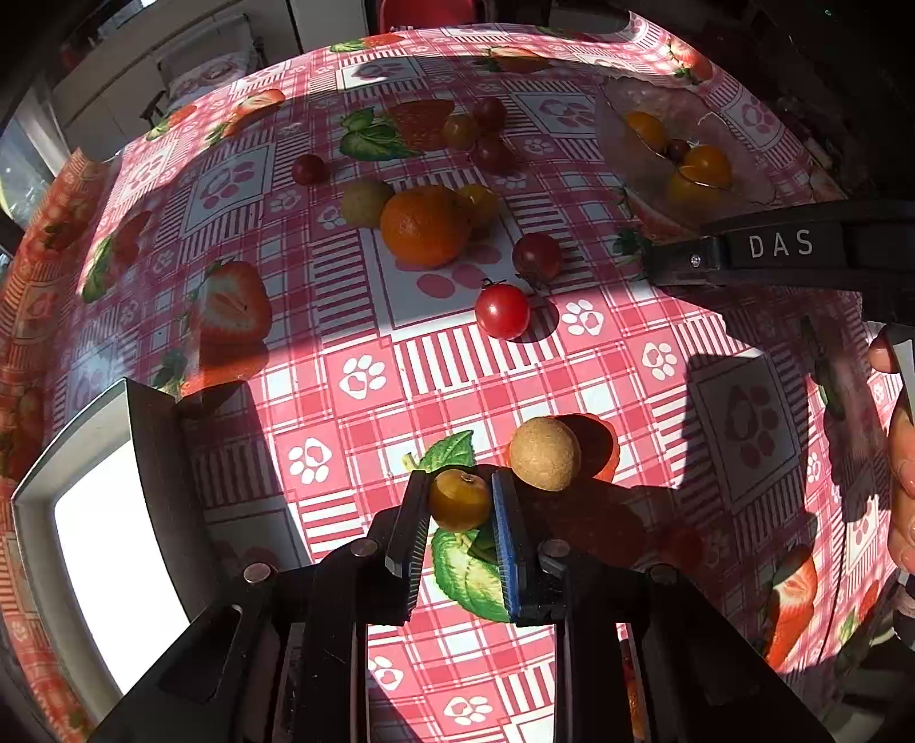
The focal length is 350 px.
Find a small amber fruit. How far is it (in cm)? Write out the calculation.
Location: (460, 499)
Edges: (460, 469), (460, 531)
Apparent size = 531 - 469 = 62 px
Physical size ~ 2.1 cm
Distance = focal length * physical size / apparent size = 350 * 2.1 / 62 = 11.9 cm
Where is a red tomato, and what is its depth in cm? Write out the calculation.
Location: (502, 311)
Edges: (475, 301), (531, 321)
Apparent size = sqrt((531 - 475)**2 + (321 - 301)**2) = 59 px
Physical size ~ 2.3 cm
Distance = focal length * physical size / apparent size = 350 * 2.3 / 59 = 13.6 cm
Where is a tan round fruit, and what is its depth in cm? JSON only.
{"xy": [545, 454], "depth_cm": 11.5}
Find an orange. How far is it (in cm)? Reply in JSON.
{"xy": [425, 226], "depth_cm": 12.8}
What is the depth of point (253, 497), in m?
0.12
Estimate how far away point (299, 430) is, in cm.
13.3
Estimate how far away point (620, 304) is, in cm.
15.1
